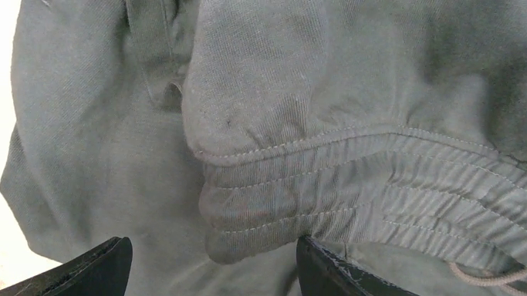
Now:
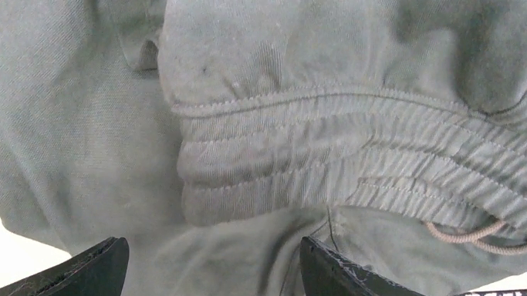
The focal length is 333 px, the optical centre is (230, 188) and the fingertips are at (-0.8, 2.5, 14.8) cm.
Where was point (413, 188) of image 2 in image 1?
[436, 227]
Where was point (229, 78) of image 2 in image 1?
[253, 130]
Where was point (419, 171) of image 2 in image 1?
[442, 211]
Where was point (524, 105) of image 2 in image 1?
out of view
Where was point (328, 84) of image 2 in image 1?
[358, 125]
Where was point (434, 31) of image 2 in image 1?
[463, 77]
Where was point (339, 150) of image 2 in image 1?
[369, 194]
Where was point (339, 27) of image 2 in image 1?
[365, 68]
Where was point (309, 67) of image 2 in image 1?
[338, 109]
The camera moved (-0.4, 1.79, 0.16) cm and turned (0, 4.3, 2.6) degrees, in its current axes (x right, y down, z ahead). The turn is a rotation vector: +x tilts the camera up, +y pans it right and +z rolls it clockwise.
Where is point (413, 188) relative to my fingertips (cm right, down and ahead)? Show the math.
Match in image 1: (436, 227)
Lens distortion: small
Corrected for the turn = (436, 227) rotated by (0, -4.3, -2.6) degrees = (404, 217)
Disparity in y = 217 - 188 = 29 px
Pixels from centre = 217 - 188 = 29 px
Depth = (focal length * move down - pixels from centre * move ahead) / disparity = (333 * 1.79 - 29 * 0.16) / 29 = (596.07 - 4.64) / 29 = 591.43 / 29 = 20.4 cm
Right of the camera ≈ 11.4 cm
Down from the camera ≈ 0.0 cm
From the fingertips = (right, down, depth) - fingertips = (11.4, 0.0, 20.4) - (-0.8, 2.5, 14.8) = (12.2, -2.5, 5.6) cm
Is that point where the fingertips would close? no
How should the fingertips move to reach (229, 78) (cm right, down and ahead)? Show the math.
Match in image 1: (253, 130)
Lens distortion: small
Corrected for the turn = (253, 130) rotated by (0, -4.3, -2.6) degrees = (225, 130)
Disparity in y = 130 - 78 = 52 px
Pixels from centre = 130 - 188 = -58 px
Depth = (focal length * move down - pixels from centre * move ahead) / disparity = (333 * 1.79 - (-58) * 0.16) / 52 = (596.07 - (-9.28)) / 52 = 605.35 / 52 = 11.6 cm
Right of the camera = (x - centre x) * depth / focal length = (229 - 230) * 11.6 / 333 = 0.0 cm
Down from the camera = (y - centre y) * depth / focal length = (78 - 188) * 11.6 / 333 = -3.8 cm
From the fingertips = (right, down, depth) - fingertips = (0.0, -3.8, 11.6) - (-0.8, 2.5, 14.8) = (0.8, -6.3, -3.2) cm
Is that point where the fingertips would close? no
